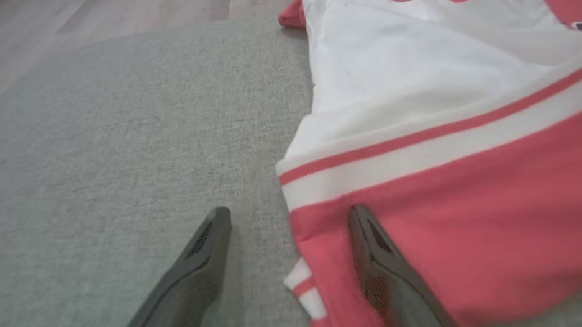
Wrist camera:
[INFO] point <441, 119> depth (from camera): 10.1 cm
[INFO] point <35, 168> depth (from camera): 14.0 cm
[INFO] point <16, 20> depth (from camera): 142.9 cm
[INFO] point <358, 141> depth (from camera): 10.1 cm
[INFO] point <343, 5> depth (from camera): 15.2 cm
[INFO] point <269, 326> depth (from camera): 7.8 cm
